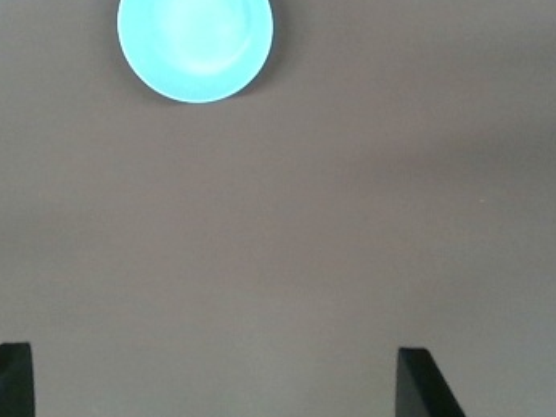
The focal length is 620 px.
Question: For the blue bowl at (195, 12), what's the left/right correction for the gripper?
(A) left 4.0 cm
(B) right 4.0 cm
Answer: (A)

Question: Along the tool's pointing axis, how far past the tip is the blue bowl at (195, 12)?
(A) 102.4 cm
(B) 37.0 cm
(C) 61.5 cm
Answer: (B)

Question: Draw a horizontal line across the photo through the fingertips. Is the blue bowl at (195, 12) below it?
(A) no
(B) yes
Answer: (A)

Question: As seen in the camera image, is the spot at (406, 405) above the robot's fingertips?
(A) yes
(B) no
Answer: (B)

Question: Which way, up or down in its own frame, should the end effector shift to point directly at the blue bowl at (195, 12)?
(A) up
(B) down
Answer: (A)

